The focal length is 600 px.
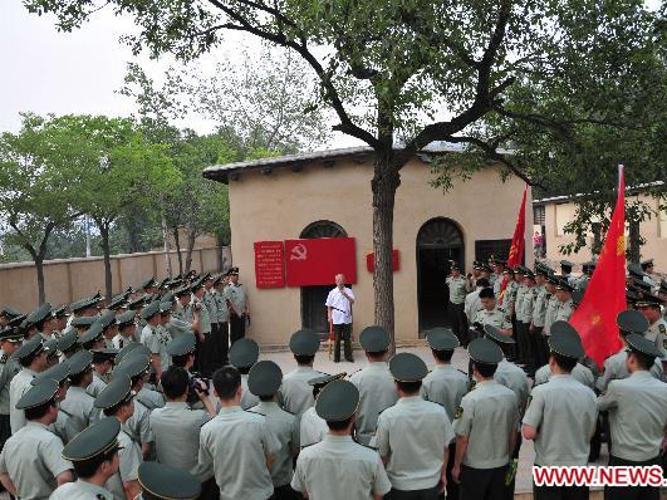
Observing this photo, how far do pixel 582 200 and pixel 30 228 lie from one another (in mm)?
15812

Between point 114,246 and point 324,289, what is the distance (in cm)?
3528

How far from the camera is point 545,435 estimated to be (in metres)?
4.33

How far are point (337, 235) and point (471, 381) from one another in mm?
8874

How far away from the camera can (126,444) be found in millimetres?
3956

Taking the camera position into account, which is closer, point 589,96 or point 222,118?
point 589,96

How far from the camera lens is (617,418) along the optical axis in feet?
14.5

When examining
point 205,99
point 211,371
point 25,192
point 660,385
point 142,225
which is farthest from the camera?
point 142,225

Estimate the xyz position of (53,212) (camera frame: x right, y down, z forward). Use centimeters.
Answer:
(-837, -111, 1815)

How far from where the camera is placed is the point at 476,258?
13.5m

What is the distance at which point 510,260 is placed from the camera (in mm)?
11235

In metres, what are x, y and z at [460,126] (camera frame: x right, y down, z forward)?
(1.91, -1.86, 8.99)

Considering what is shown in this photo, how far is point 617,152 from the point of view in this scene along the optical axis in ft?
29.0

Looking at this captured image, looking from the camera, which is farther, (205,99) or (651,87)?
(205,99)

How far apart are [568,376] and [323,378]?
181 cm

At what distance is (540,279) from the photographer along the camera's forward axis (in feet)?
33.5

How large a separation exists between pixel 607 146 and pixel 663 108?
890 millimetres

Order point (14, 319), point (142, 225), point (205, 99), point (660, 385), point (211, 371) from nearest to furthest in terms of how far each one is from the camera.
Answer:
point (660, 385), point (14, 319), point (211, 371), point (205, 99), point (142, 225)

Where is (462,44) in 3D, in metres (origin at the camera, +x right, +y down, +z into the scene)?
(1.69, -2.68, 7.79)

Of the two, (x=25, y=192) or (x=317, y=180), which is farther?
(x=25, y=192)

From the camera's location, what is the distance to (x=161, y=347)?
7932 mm

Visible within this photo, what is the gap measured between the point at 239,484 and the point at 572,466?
2.40 m

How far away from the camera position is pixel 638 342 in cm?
436
